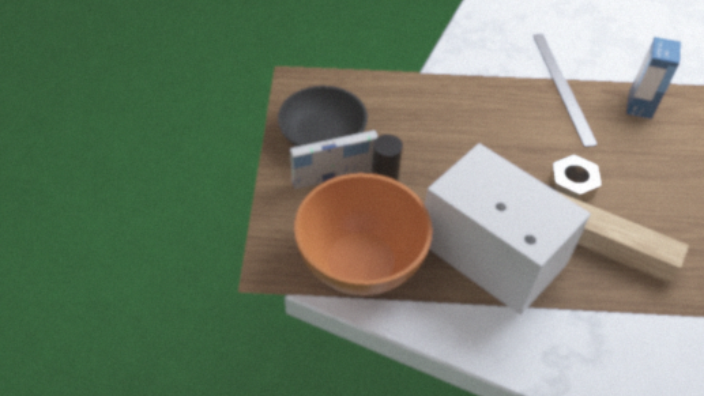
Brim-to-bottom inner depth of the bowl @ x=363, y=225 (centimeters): 4.9 centimeters
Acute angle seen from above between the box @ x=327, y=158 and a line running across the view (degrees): 17°
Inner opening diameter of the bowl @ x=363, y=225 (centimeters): 10.4 centimeters
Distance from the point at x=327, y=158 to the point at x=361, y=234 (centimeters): 7.6 centimeters
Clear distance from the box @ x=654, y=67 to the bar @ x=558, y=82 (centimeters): 4.5 centimeters
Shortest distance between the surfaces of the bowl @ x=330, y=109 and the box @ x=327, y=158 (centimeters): 0.9 centimeters
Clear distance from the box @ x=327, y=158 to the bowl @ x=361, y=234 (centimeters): 3.9 centimeters
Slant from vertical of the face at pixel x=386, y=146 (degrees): 89°
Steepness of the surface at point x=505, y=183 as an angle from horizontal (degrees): 0°
